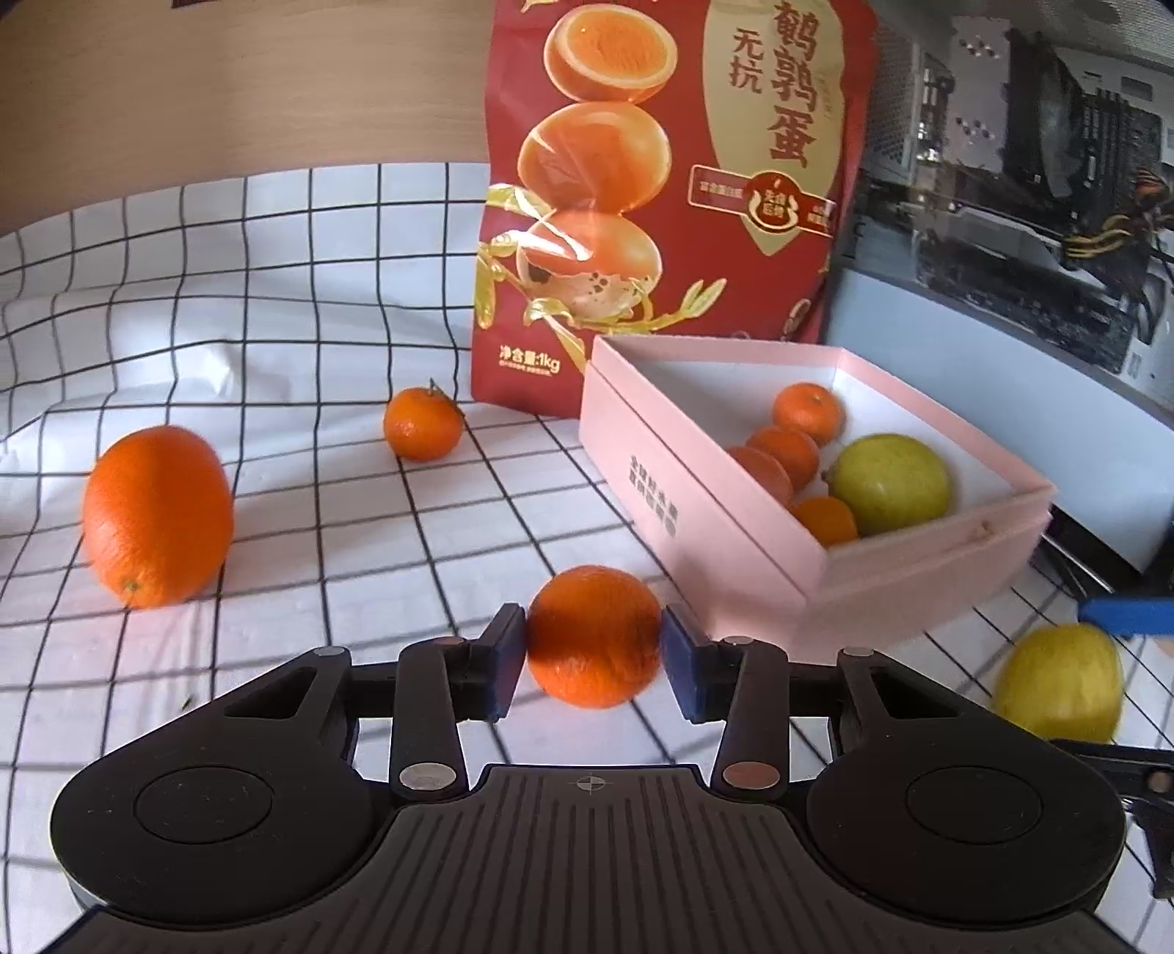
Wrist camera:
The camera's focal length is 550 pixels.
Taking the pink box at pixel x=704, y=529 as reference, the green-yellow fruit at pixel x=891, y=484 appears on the right side in the photo.
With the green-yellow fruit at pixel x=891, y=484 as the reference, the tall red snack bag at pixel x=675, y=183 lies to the left in the picture.
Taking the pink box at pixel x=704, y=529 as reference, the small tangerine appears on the left side in the photo.
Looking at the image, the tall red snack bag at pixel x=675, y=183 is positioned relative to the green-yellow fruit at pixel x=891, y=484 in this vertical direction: up.
